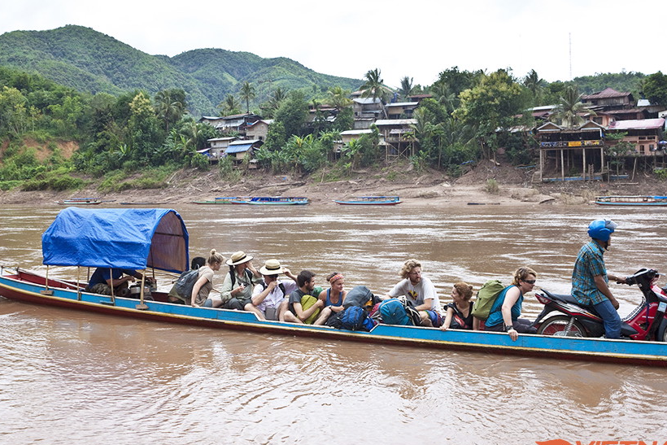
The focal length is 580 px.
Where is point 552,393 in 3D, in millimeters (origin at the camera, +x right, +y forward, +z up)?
(2372, 6389, -1851)

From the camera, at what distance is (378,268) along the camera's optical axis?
51.0 feet

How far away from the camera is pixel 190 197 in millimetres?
55515

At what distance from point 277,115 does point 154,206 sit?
17555mm

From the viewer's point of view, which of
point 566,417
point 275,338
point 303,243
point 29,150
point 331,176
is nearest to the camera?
point 566,417

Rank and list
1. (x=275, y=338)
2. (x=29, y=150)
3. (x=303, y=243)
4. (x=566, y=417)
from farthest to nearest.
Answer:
(x=29, y=150) → (x=303, y=243) → (x=275, y=338) → (x=566, y=417)

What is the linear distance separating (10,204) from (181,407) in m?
57.4

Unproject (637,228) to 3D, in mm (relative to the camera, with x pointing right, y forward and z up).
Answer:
(13184, 25773, -249)

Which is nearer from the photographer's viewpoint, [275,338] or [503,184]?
[275,338]

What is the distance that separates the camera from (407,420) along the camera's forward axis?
5852 millimetres

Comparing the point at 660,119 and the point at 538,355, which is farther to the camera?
the point at 660,119

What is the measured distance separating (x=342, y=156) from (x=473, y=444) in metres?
50.6

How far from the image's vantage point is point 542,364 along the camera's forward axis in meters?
7.17

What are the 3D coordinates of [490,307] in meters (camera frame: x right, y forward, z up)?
(1.99, 7.47, -1.09)

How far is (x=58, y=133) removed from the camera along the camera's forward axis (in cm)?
7537

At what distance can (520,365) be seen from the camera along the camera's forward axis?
283 inches

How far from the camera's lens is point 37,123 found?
75.8m

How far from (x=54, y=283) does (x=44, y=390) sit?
461 cm

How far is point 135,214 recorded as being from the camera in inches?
388

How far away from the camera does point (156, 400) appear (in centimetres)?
635

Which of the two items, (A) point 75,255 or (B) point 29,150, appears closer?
(A) point 75,255

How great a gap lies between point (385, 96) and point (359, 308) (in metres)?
58.6

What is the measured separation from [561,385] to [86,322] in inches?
296
